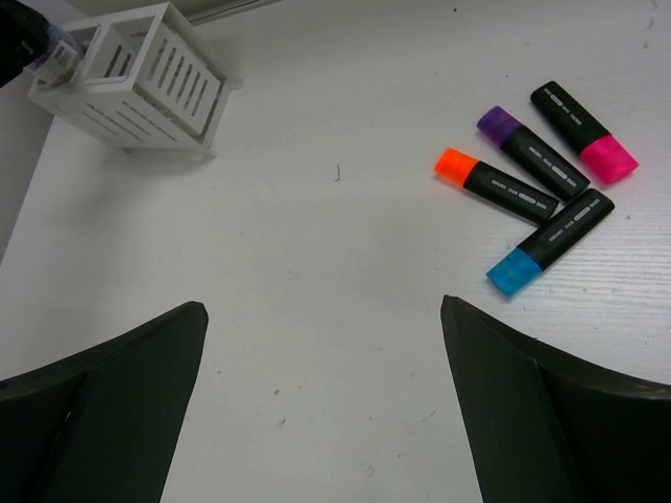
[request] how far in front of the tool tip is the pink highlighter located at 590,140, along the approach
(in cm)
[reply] 19.2cm
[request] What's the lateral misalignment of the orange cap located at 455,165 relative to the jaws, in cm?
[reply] 10.9cm right
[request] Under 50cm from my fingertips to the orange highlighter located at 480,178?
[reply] Yes
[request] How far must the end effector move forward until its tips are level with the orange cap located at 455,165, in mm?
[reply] 210mm
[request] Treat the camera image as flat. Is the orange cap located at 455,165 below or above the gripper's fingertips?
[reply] Above
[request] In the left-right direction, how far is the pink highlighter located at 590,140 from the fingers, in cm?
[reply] 20.4cm right
